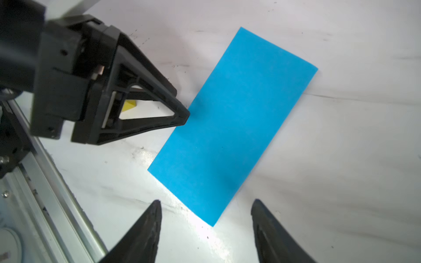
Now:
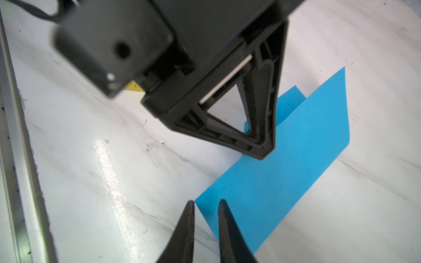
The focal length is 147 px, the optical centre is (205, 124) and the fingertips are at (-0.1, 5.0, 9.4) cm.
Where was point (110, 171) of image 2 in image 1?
[116, 182]
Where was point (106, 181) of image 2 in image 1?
[116, 189]
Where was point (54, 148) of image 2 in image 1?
[78, 179]
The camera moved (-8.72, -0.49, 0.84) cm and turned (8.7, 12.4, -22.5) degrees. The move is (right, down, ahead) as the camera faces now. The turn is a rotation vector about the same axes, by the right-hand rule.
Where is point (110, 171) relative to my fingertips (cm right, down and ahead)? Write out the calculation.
In image 1: (116, 182)
Lens distortion: small
Without the rotation = (116, 182) rotated by (-8.7, -12.4, 22.5) degrees = (31, 166)
Disparity in x = 31 - 110 = -79 px
Pixels from centre = 31 - 205 = -174 px
Depth = (focal length * move right - pixels from centre * move ahead) / disparity = (147 * (-8.72) - (-174) * 0.84) / (-79) = (-1281.84 - (-146.16)) / (-79) = -1135.68 / (-79) = 14.4 cm
Right of the camera ≈ -9.3 cm
Down from the camera ≈ 4.3 cm
Offset = (right, down, depth) - fingertips = (-9.3, 4.3, 14.4) - (-0.1, 5.0, 9.4) = (-9.2, -0.7, 5.0) cm
Would the fingertips close on that exact spot? no
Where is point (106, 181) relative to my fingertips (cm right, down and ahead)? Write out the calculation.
In image 1: (116, 189)
Lens distortion: small
Without the rotation = (116, 189) rotated by (-8.7, -12.4, 22.5) degrees = (26, 175)
Disparity in x = 26 - 106 = -80 px
Pixels from centre = 26 - 205 = -179 px
Depth = (focal length * move right - pixels from centre * move ahead) / disparity = (147 * (-8.72) - (-179) * 0.84) / (-80) = (-1281.84 - (-150.36)) / (-80) = -1131.48 / (-80) = 14.1 cm
Right of the camera ≈ -9.5 cm
Down from the camera ≈ 5.1 cm
Offset = (right, down, depth) - fingertips = (-9.5, 5.1, 14.1) - (-0.1, 5.0, 9.4) = (-9.4, 0.1, 4.7) cm
Would the fingertips close on that exact spot? no
